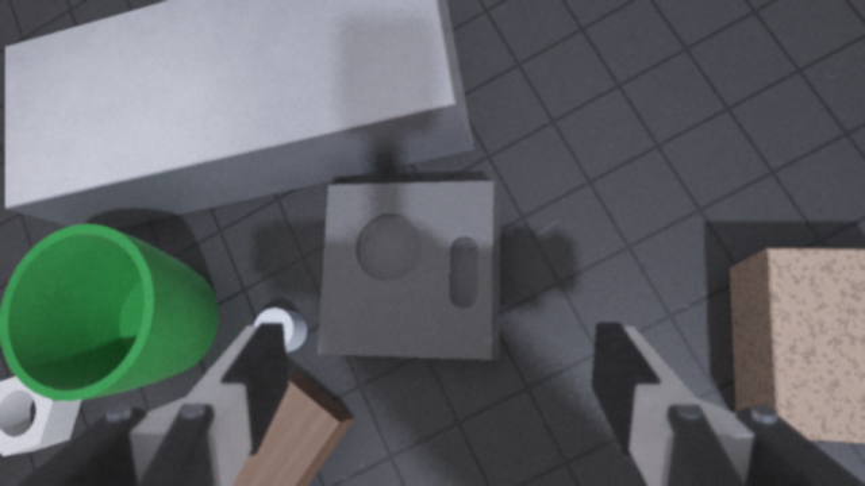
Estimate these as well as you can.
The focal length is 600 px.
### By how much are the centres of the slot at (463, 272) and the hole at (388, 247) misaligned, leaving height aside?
1.5 inches

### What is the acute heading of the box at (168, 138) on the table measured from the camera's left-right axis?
9°

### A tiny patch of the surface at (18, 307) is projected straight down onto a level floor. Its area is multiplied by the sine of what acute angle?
3°

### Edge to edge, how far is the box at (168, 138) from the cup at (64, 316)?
0.8 inches

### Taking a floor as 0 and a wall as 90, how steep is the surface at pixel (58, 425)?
90°

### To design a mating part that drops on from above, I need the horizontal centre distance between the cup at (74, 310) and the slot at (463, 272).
6.8 inches

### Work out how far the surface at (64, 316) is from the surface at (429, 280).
7.4 inches

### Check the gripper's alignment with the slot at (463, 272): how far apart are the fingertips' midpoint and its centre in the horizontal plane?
1.5 inches

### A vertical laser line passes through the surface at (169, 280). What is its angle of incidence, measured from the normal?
85°

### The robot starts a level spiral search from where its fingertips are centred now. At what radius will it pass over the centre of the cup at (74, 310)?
7.1 inches

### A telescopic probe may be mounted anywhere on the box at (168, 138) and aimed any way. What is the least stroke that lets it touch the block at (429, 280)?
0.6 inches

